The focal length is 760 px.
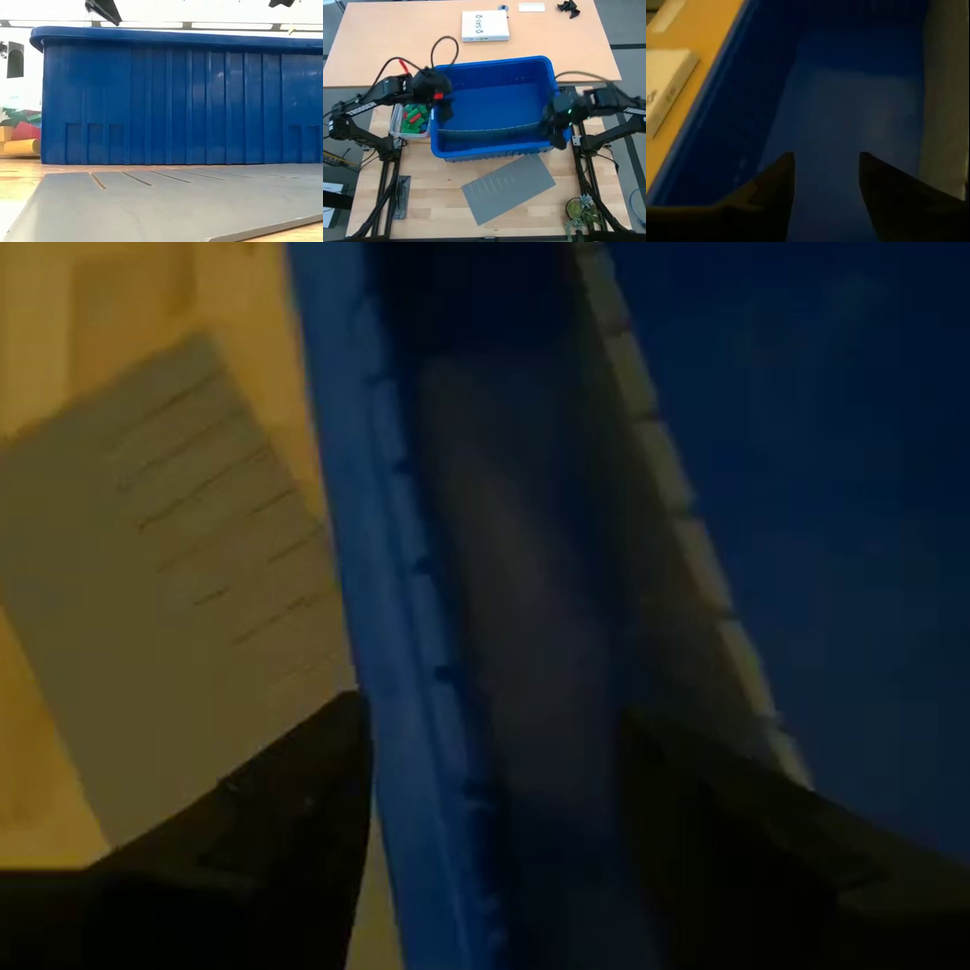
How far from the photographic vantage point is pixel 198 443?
0.457 meters

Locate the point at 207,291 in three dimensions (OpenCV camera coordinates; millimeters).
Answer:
(-186, -211, 492)

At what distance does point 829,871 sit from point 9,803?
442 mm

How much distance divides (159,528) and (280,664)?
0.382 ft

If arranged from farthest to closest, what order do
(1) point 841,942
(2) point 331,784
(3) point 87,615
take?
(3) point 87,615 → (2) point 331,784 → (1) point 841,942

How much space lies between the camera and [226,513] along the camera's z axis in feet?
1.450

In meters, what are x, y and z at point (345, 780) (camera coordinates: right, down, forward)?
(-0.017, 0.021, 0.089)

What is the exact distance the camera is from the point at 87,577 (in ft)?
1.411

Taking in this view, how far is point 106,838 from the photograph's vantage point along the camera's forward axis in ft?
1.257

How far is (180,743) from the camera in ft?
1.309

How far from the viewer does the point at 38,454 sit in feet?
1.500

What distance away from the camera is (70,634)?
420mm

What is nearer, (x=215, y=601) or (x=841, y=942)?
(x=841, y=942)

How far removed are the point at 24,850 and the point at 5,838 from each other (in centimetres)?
1.3

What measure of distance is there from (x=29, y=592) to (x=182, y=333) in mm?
194

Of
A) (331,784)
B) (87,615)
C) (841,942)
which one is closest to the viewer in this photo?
(841,942)

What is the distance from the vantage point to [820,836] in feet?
0.227

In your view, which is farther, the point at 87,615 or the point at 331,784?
the point at 87,615

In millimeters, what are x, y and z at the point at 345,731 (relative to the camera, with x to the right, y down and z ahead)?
(-17, 16, 93)

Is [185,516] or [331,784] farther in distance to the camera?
[185,516]

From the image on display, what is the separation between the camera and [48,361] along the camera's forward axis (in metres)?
0.479

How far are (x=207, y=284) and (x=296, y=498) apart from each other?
17.7 centimetres
